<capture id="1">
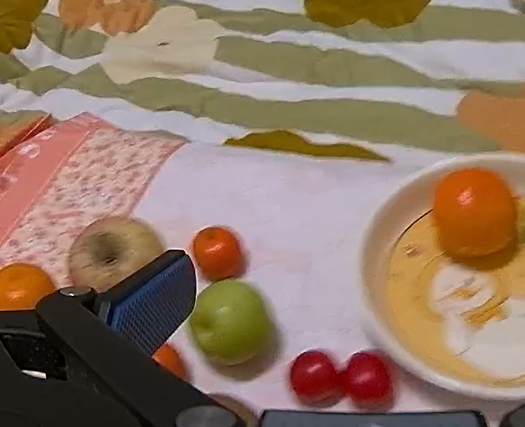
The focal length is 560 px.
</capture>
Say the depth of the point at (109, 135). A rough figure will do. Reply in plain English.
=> The point at (109, 135) appears at a camera distance of 57 cm.
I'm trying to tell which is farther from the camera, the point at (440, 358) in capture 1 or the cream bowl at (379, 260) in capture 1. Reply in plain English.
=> Comparing the cream bowl at (379, 260) in capture 1 and the point at (440, 358) in capture 1, the more distant object is the cream bowl at (379, 260) in capture 1.
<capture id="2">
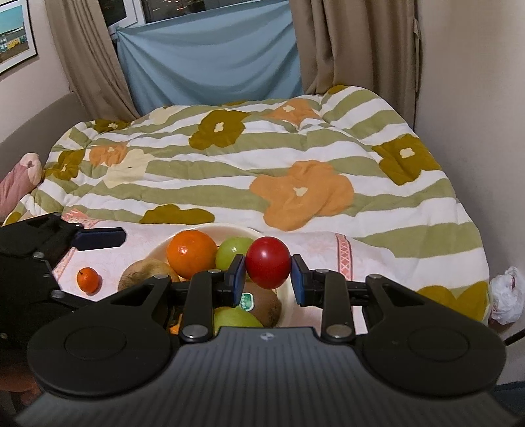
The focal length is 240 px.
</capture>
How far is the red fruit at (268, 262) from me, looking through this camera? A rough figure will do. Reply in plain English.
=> From the viewpoint of this photo, the red fruit at (268, 262) is 13 cm away.
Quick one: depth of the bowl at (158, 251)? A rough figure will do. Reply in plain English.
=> Relative to the camera, the bowl at (158, 251) sits at a depth of 29 cm.
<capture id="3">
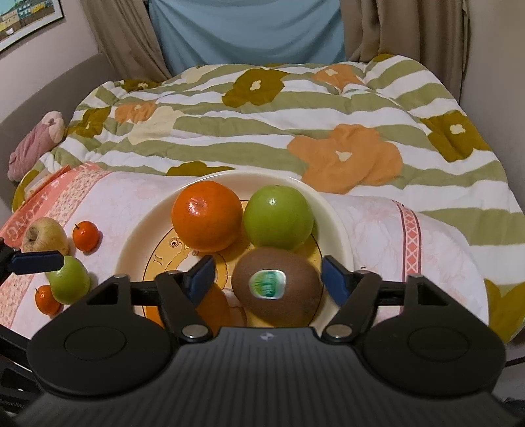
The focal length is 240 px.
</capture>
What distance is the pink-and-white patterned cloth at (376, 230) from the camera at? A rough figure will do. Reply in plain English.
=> From the look of it, the pink-and-white patterned cloth at (376, 230) is 20 cm from the camera.
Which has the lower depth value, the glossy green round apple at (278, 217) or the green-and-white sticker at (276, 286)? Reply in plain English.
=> Looking at the glossy green round apple at (278, 217) and the green-and-white sticker at (276, 286), the camera sits closer to the green-and-white sticker.
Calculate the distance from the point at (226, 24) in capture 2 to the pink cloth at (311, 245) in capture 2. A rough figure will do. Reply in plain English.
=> Going straight from the point at (226, 24) in capture 2 to the pink cloth at (311, 245) in capture 2 covers 135 cm.
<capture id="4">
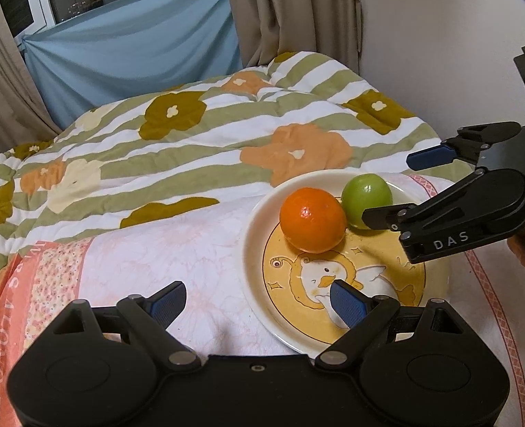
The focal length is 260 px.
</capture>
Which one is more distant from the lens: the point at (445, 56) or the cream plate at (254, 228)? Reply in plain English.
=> As for the point at (445, 56) and the cream plate at (254, 228), the farther away is the point at (445, 56).
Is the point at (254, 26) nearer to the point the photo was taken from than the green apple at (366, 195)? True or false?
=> False
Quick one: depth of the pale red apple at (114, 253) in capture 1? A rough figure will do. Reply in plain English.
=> The distance between the lens and the pale red apple at (114, 253) in capture 1 is 37 cm.
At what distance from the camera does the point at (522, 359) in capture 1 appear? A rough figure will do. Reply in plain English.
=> The scene depth at the point at (522, 359) in capture 1 is 32 cm.
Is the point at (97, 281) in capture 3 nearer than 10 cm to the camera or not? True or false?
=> False
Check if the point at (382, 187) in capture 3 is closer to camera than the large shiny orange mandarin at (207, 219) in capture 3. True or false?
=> False
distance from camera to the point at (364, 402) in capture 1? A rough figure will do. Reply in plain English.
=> The z-distance from the camera to the point at (364, 402) in capture 1 is 32 cm.
